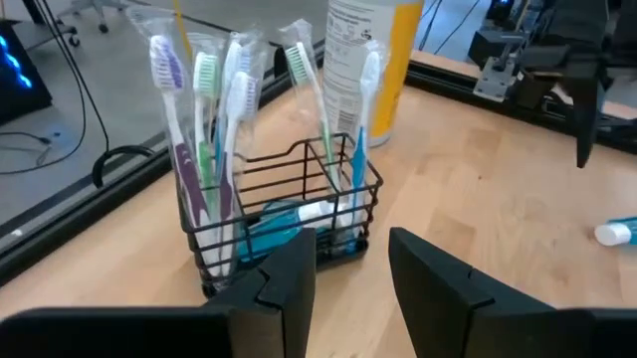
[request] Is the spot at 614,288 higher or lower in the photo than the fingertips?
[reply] The spot at 614,288 is lower in the photo.
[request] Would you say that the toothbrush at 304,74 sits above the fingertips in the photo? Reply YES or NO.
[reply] YES.
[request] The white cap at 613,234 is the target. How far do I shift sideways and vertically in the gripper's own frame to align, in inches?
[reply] To center the white cap at 613,234 on the tool axis, the gripper moves 11.9 in to the right and 4.5 in down.
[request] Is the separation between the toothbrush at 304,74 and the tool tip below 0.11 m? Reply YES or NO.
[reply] NO
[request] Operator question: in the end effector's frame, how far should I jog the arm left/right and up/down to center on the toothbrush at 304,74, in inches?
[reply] You'd move 1.0 in to the left and 1.9 in up.
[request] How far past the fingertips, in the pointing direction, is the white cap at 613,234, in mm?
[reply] Roughly 206 mm ahead of the tips.
